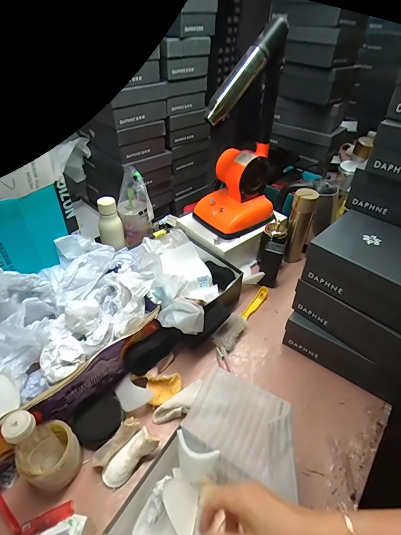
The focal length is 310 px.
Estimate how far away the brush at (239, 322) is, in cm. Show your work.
Edge pixels: (268, 290), (216, 349)
Actual size parallel to the image plane: about 20.9 cm
Size in the image = sqrt((268 - 216)^2 + (349 - 290)^2) = 79 px
Depth = focal length * actual size / size in the image = 310 * 20.9 / 79 = 82.0 cm
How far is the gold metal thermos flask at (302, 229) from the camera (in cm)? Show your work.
Edge pixels: (308, 188), (290, 263)
Actual size parallel to the image plane: about 24.1 cm
Size in the image = sqrt((308 - 290)^2 + (263 - 188)^2) = 77 px
Depth = focal length * actual size / size in the image = 310 * 24.1 / 77 = 97.0 cm
